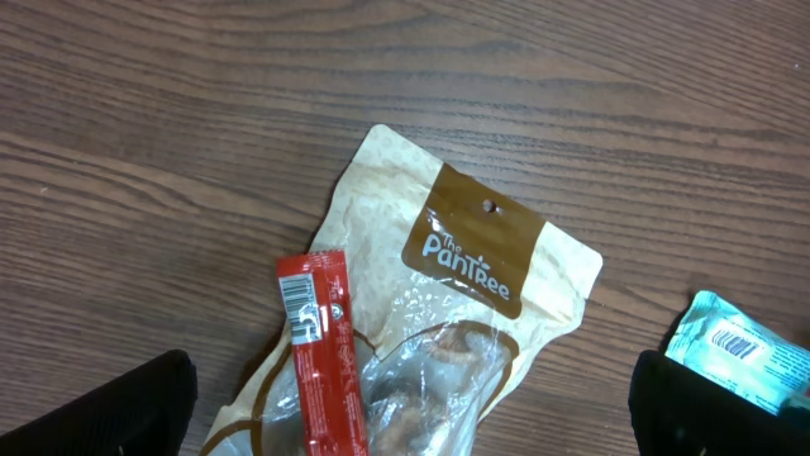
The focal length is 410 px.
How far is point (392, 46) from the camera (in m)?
0.223
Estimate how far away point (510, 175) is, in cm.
23.5
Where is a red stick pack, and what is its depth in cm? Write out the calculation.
Location: (313, 279)
Edges: (294, 360), (353, 352)
Span in pixels = √((353 − 294)² + (360 − 352)²) = 60 px
True span ≈ 2.8 cm
Depth = focal length × true span / span in pixels = 410 × 2.8 / 60 = 19.1 cm
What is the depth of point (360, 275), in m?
0.203
